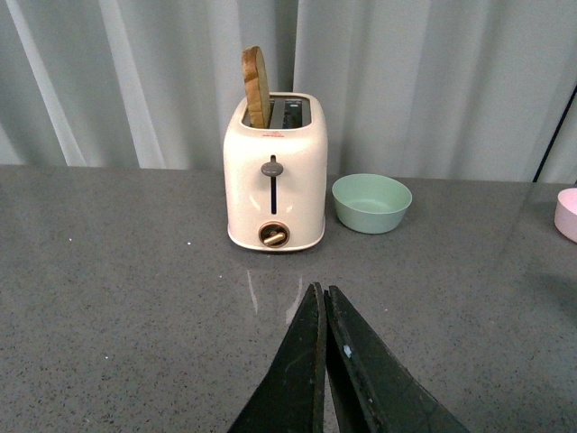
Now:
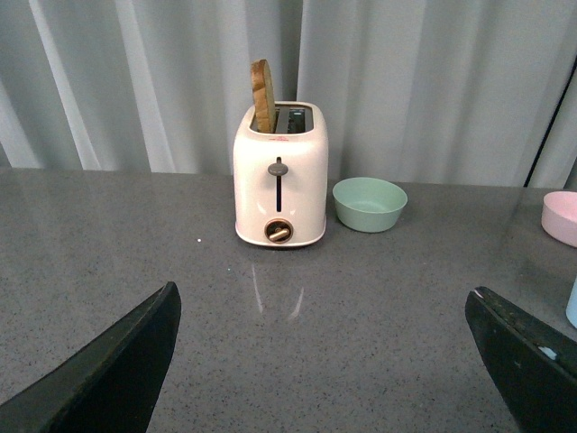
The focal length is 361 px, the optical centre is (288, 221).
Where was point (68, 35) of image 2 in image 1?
[43, 20]
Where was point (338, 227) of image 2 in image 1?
[338, 228]
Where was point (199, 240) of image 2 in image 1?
[189, 243]
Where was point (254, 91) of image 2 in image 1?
[246, 82]
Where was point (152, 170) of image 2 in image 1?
[141, 165]
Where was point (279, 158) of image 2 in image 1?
[273, 156]
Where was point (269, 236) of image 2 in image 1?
[263, 240]
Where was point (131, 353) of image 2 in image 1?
on the gripper
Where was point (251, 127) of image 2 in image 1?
[244, 122]
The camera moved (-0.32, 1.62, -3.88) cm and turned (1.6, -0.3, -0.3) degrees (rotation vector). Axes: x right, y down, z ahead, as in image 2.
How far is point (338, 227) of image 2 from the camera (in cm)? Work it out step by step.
In image 1: (338, 228)
Lens distortion: small
With the camera's turn undone = (338, 228) rotated by (-1.6, 0.3, 0.3) degrees = (340, 238)
Shift in y = 238 − 227 = 11 px
Pixels from centre = 238 − 221 = 17 px
Depth = (focal length × move down − pixels from centre × move ahead) / shift = (361 × 1.62 − 17 × (-3.88)) / 11 = (584.82 − (-65.96)) / 11 = 650.78 / 11 = 59.2 cm
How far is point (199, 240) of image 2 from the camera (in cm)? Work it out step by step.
In image 1: (189, 243)
Lens distortion: small
With the camera's turn undone = (189, 243) rotated by (-1.6, 0.3, 0.3) degrees = (191, 253)
Shift in y = 253 − 240 = 13 px
Pixels from centre = 253 − 221 = 32 px
Depth = (focal length × move down − pixels from centre × move ahead) / shift = (361 × 1.62 − 32 × (-3.88)) / 13 = (584.82 − (-124.16)) / 13 = 708.98 / 13 = 54.5 cm
